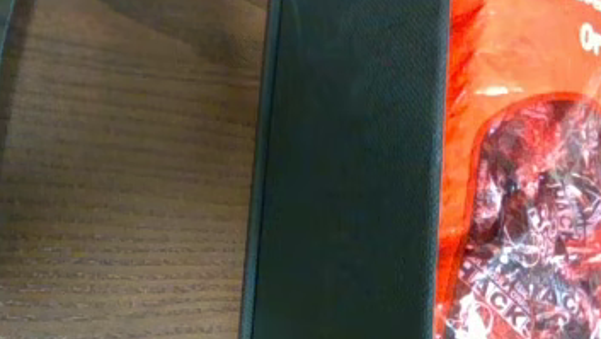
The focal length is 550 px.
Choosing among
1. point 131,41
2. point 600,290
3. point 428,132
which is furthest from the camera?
point 131,41

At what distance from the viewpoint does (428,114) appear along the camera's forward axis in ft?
0.341

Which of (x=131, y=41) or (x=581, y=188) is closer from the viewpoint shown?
(x=581, y=188)

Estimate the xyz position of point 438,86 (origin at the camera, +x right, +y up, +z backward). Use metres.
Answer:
(0.026, 0.016, -0.104)

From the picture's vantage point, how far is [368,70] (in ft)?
0.413

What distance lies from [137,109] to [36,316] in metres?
0.061

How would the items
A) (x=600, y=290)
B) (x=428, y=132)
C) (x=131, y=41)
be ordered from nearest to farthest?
1. (x=428, y=132)
2. (x=600, y=290)
3. (x=131, y=41)

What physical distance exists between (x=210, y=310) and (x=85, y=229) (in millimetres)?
42

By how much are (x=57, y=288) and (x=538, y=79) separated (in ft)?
0.425

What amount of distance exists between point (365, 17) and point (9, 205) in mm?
100

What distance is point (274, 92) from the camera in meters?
0.177

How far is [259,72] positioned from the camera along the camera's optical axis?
0.180m

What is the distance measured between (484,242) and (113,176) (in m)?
0.100

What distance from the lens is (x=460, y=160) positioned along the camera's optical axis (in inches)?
4.47

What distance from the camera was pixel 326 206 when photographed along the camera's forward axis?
5.29 inches

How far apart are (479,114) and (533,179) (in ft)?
0.069

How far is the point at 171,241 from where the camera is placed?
6.37 inches

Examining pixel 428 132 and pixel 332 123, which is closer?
pixel 428 132

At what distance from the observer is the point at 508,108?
4.63 inches

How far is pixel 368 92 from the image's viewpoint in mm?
124

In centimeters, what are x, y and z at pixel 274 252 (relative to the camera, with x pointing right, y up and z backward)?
(-0.7, -2.4, -16.0)

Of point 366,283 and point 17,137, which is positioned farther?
point 17,137

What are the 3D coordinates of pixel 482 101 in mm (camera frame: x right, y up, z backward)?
(39, 14, -116)
